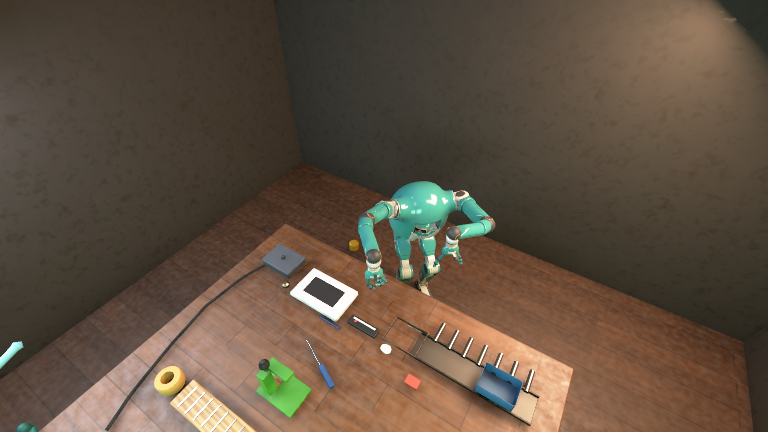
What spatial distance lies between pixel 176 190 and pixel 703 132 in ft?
12.47

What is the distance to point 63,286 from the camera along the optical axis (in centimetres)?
260.7

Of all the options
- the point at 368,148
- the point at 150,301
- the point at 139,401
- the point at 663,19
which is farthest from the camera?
the point at 368,148

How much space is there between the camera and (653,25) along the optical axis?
1963 millimetres

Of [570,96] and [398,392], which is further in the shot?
[570,96]

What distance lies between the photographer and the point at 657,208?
250.7 cm

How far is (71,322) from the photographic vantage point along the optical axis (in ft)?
9.02

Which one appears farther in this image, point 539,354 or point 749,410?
point 749,410

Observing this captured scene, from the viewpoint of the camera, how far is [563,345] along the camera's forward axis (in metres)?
2.70

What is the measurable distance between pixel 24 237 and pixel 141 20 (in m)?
1.60

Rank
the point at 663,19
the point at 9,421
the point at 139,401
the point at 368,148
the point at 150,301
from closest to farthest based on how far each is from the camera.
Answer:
the point at 139,401
the point at 663,19
the point at 9,421
the point at 150,301
the point at 368,148

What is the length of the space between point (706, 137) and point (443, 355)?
2.01 meters

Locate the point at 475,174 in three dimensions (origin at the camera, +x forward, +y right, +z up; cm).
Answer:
(315.4, 80.1, 36.3)

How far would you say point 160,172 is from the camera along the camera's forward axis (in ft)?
9.56

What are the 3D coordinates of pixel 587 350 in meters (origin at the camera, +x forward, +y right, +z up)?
(2.677, 1.512, -0.999)

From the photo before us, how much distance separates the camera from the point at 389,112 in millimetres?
3261

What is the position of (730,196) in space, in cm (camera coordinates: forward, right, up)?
(223.4, 214.9, 12.1)

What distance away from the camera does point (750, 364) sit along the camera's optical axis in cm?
256.4

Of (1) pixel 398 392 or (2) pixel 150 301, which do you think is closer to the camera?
(1) pixel 398 392

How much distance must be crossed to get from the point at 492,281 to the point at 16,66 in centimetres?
347.0

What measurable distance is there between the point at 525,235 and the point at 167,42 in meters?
3.24

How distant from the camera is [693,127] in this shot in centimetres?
213.1

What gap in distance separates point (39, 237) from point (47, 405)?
1103mm
